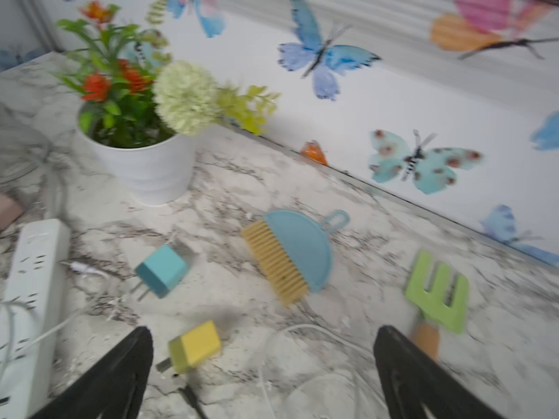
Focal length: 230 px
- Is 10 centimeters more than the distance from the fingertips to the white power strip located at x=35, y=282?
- No
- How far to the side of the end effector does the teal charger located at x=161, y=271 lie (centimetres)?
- Left 11.1 centimeters
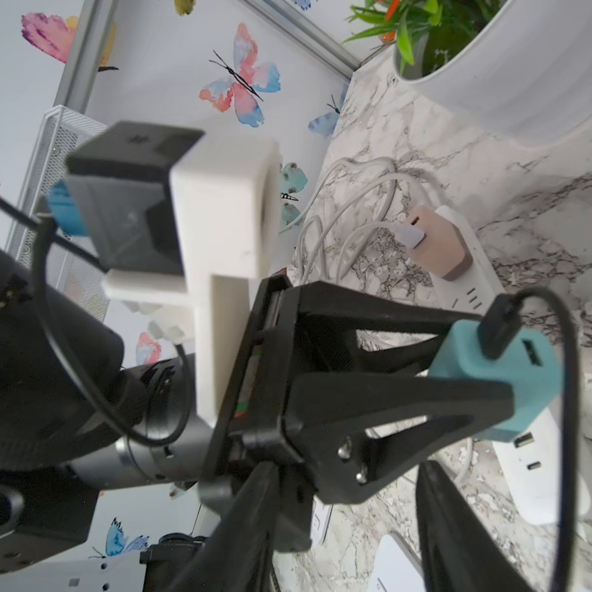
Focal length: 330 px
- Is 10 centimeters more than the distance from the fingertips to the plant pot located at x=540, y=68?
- No
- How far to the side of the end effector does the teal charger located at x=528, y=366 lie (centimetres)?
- Right 6.3 centimeters
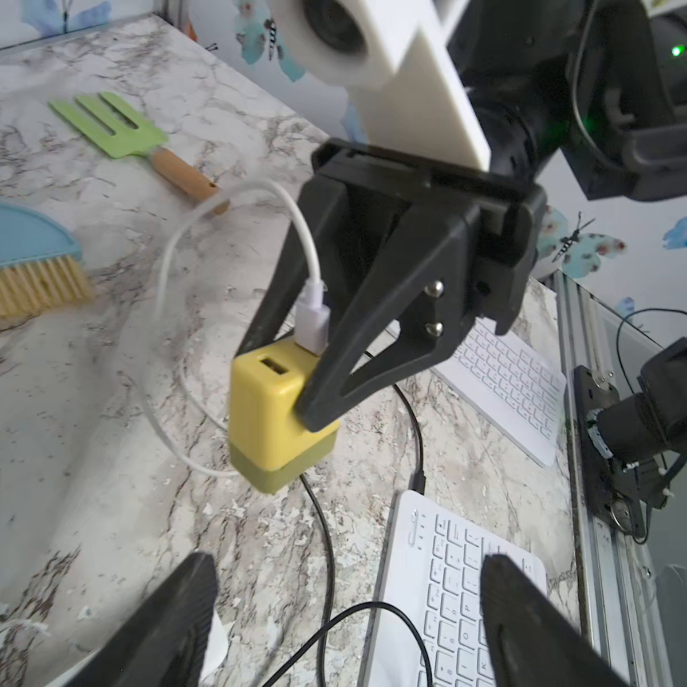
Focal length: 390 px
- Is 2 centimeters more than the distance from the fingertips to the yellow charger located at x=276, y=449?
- No
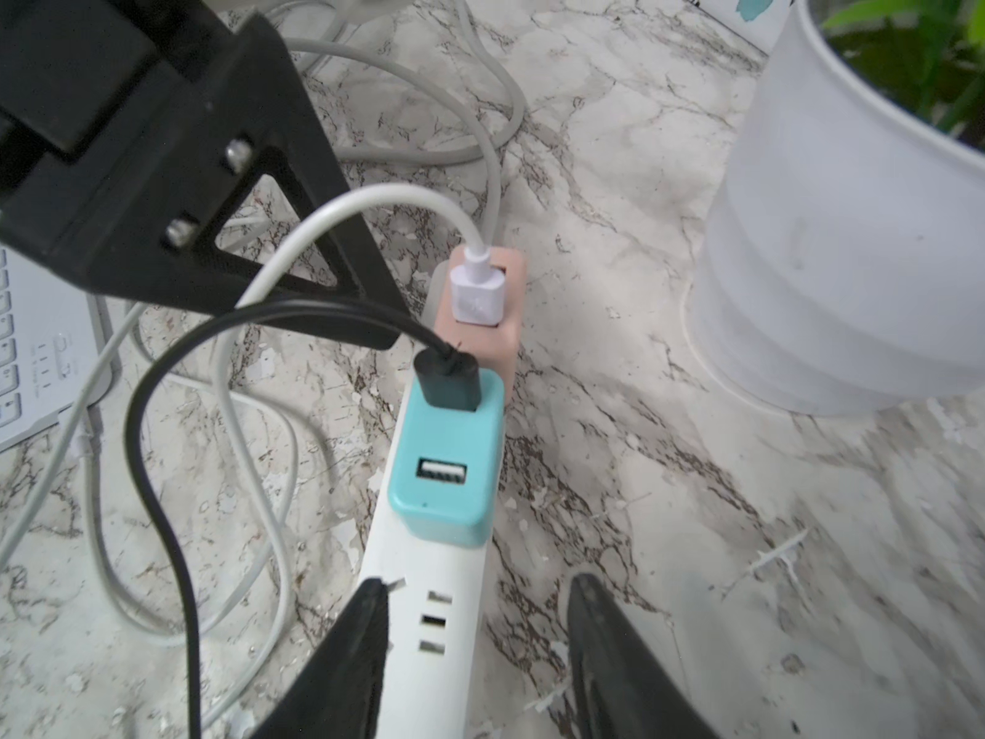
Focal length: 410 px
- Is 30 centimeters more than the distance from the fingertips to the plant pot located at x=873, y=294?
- Yes
